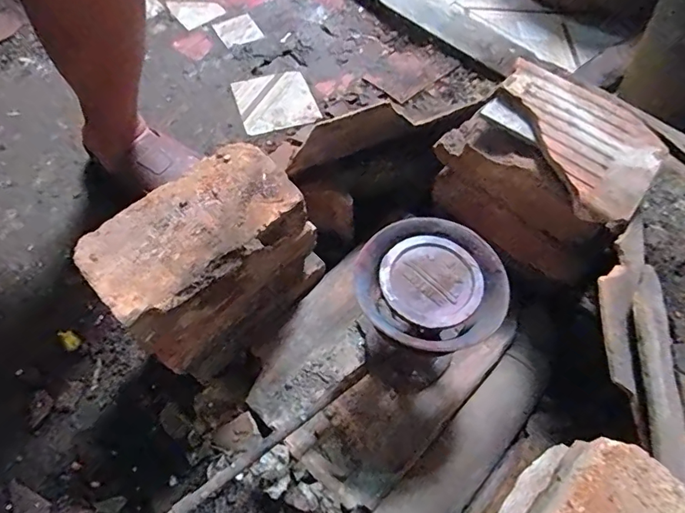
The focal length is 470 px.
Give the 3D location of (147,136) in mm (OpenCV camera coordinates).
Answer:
(-273, -168, 658)

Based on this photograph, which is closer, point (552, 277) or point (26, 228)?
point (552, 277)

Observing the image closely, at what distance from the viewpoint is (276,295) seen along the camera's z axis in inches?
20.29

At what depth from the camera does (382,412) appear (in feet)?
1.634

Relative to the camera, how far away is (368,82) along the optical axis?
32.77 inches

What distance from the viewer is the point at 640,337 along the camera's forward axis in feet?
1.192

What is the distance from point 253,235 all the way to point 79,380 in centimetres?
32.0

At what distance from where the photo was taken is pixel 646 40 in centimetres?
98.7

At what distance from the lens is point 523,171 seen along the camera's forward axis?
0.463m

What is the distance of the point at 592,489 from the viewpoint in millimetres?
294

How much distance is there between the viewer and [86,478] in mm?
500

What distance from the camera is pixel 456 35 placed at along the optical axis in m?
0.842

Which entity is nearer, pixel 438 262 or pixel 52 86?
pixel 438 262

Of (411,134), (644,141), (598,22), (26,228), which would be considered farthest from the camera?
(598,22)

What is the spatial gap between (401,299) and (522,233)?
207mm

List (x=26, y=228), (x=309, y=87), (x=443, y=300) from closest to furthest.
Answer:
(x=443, y=300)
(x=26, y=228)
(x=309, y=87)

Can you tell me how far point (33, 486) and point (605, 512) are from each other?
53.5cm

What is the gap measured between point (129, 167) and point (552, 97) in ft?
1.707

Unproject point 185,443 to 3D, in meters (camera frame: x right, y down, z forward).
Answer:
(-0.168, 0.200, 0.502)

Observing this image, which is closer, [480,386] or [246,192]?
[246,192]

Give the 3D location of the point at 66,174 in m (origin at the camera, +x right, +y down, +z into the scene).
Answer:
(-0.423, -0.126, 0.719)

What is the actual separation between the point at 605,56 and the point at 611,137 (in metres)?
0.718

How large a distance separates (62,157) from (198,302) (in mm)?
503
